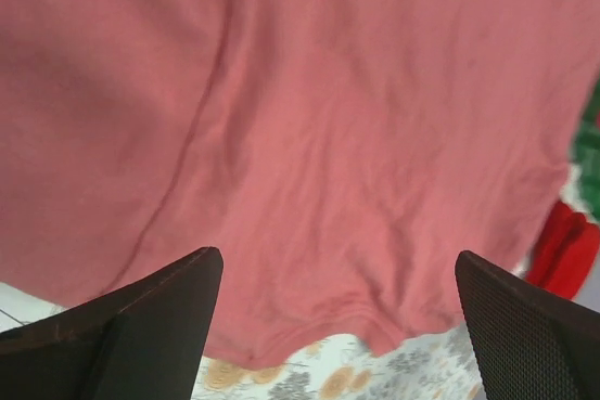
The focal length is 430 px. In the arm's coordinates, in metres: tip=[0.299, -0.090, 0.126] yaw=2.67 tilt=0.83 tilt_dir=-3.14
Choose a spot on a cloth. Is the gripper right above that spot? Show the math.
Cloth: at (343, 115)
Where the gripper would land: (196, 167)
Offset right in the picture ≈ 0.096 m
Offset up in the picture ≈ 0.005 m
Picture right, in the arm's axes = (cos(yaw), sin(yaw)) = (cos(2.67), sin(2.67)) = (-0.891, 0.454)
Picture up, in the arm's axes = (-sin(yaw), cos(yaw)) = (-0.454, -0.891)
Move = offset right × picture right + offset up × picture up = 0.096 × (-0.891, 0.454) + 0.005 × (-0.454, -0.891) = (-0.088, 0.039) m
New position = tip + move = (0.299, -0.090) + (-0.088, 0.039) = (0.211, -0.051) m
Length of the move = √((-0.088)² + 0.039²) = 0.096 m
Lined up (within 0.02 m)? 0.096 ≥ 0.02, so no
